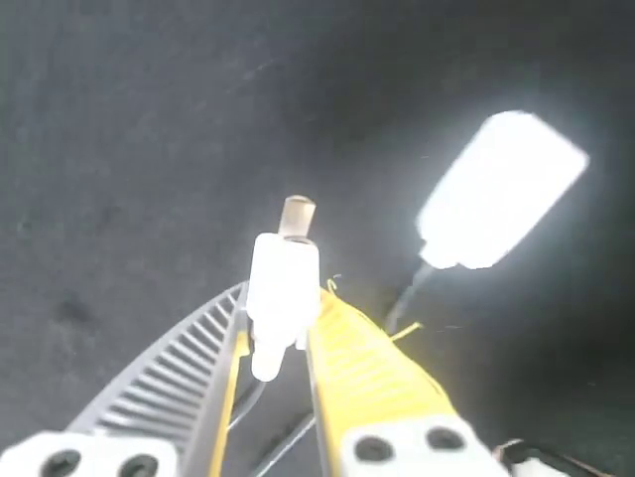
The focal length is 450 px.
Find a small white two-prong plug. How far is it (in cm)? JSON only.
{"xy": [284, 274], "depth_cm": 11.2}
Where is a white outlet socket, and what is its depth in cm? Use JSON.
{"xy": [501, 189], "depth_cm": 15.1}
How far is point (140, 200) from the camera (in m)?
0.182
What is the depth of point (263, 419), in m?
0.206
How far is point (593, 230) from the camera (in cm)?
16.9
